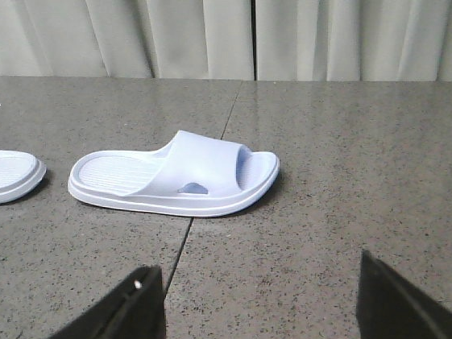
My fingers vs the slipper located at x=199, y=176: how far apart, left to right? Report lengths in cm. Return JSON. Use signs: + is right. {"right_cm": -6.0}
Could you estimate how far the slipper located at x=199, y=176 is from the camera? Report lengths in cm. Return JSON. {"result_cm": 41.5}
